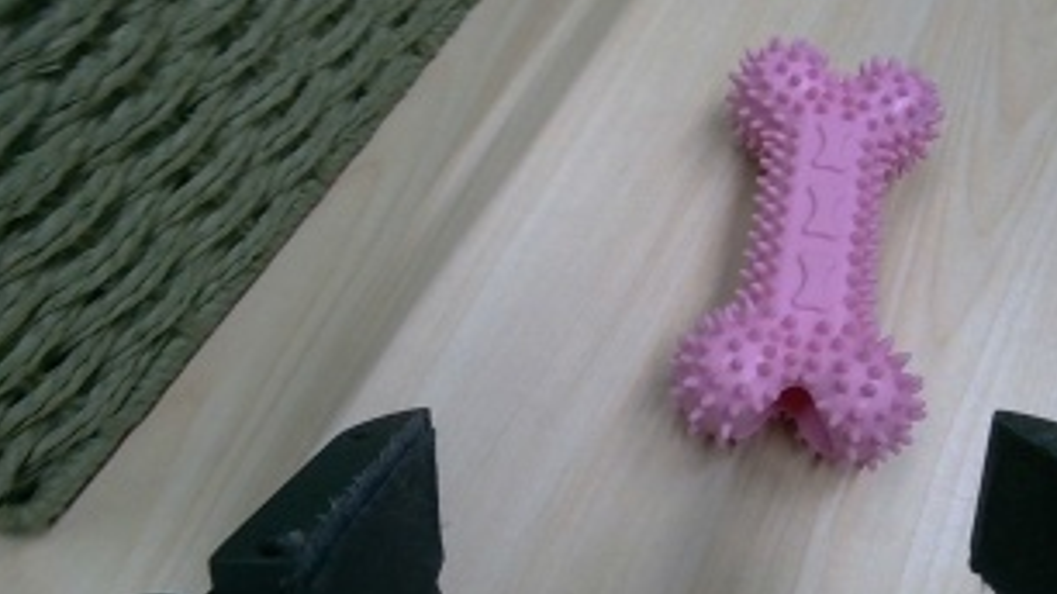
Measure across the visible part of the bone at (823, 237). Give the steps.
True size: about 9.5 cm
Opposite edges: (790, 427), (852, 77)
Apparent size = sqrt((852 - 790)^2 + (427 - 77)^2) = 355 px
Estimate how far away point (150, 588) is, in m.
0.17
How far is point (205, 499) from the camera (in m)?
0.18
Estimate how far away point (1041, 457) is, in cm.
8.6
